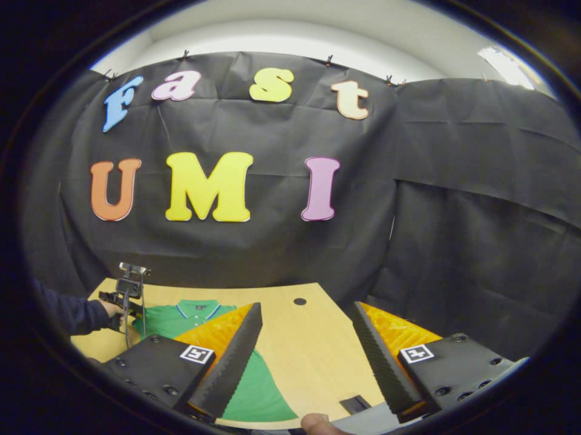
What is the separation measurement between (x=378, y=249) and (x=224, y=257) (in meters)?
0.773

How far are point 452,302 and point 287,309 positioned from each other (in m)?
0.749

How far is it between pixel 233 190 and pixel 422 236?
877 millimetres

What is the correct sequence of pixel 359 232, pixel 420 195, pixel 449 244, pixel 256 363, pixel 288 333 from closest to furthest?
pixel 256 363 → pixel 288 333 → pixel 449 244 → pixel 420 195 → pixel 359 232

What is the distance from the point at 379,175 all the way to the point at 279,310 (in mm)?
842

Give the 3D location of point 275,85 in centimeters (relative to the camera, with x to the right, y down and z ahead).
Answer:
(-9.2, -72.9, 73.7)

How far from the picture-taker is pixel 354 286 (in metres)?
0.984

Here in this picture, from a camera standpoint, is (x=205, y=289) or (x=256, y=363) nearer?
(x=256, y=363)

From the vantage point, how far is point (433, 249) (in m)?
0.697

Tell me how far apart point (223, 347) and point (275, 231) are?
2.447ft

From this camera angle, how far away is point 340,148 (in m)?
0.824

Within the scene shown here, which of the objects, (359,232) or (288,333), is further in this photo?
(359,232)

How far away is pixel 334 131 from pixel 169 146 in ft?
2.459

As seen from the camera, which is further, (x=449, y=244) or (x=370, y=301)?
(x=370, y=301)

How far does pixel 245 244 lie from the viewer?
79.9 cm

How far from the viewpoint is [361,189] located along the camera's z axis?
890mm

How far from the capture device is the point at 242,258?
2.652 ft

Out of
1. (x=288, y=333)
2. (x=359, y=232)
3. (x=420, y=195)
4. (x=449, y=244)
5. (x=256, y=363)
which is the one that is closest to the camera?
(x=256, y=363)

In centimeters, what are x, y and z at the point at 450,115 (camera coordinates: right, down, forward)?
(72.9, -56.1, 54.5)

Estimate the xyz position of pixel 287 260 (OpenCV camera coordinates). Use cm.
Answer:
(-1.7, 22.2, 87.2)

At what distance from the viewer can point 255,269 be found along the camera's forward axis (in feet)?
2.747

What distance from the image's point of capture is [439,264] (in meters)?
0.659

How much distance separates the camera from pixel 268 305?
2.331ft
